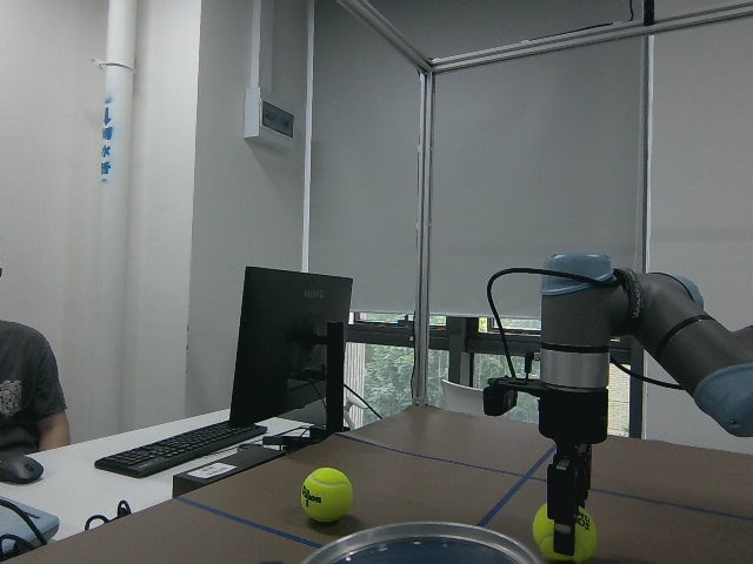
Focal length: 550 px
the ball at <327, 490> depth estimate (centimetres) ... 70.6
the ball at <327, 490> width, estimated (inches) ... 2.6
